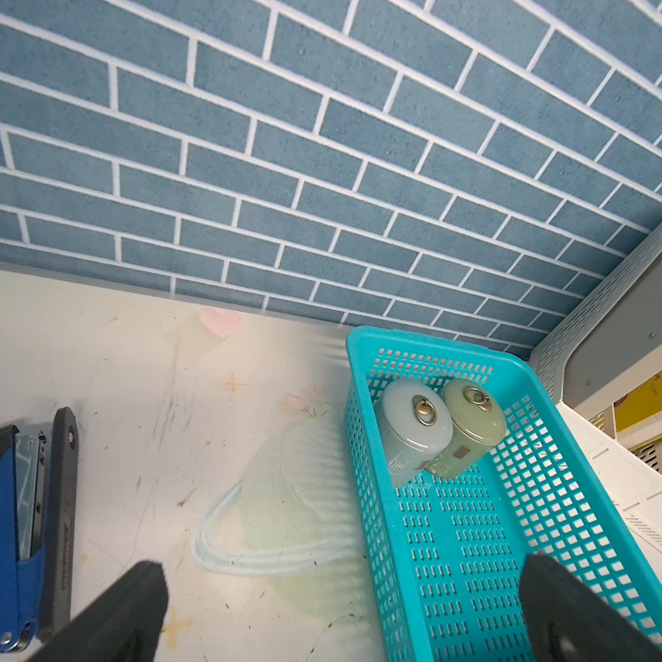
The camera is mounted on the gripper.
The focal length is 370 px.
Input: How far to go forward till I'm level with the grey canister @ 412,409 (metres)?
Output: 0.239 metres
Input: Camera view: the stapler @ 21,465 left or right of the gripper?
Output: left
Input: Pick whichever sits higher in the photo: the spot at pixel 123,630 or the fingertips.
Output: the fingertips
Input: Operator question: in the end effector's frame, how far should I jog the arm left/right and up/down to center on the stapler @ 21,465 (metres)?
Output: left by 0.242 metres, then down by 0.110 metres
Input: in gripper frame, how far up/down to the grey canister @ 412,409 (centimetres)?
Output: down by 12.5 centimetres
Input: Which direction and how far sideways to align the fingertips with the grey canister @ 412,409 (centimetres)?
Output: right by 6.8 centimetres
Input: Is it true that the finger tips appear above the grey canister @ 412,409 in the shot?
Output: no
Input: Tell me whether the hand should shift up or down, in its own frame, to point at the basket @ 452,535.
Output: down
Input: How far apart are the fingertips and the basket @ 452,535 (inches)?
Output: 14.2 inches
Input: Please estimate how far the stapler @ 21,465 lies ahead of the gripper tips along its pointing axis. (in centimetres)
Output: 15.3 centimetres
